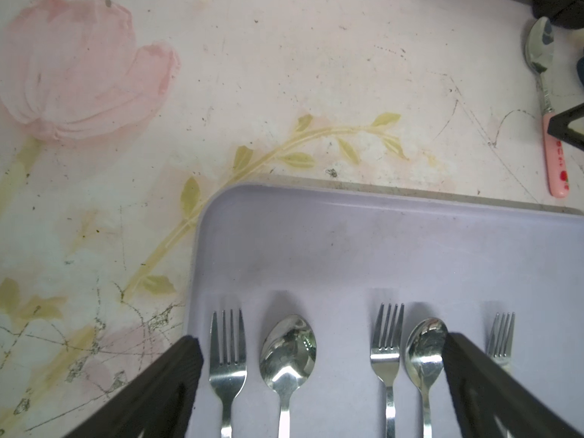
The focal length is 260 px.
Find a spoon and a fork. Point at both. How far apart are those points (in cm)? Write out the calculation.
Spoon: pixel (287, 361), depth ≈ 16.8 cm
Fork: pixel (229, 366), depth ≈ 17.1 cm
Offset in the image plane ≈ 4.0 cm
Depth offset = 17.1 - 16.8 = 0.3 cm
Straight-line distance = √(offset in the image plane² + depth offset²) = √(4.0² + 0.3²) = 4.0 cm
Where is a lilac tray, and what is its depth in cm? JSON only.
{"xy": [315, 253], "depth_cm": 19.8}
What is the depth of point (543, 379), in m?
0.22
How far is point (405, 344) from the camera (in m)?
0.20
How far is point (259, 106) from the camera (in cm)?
20.9
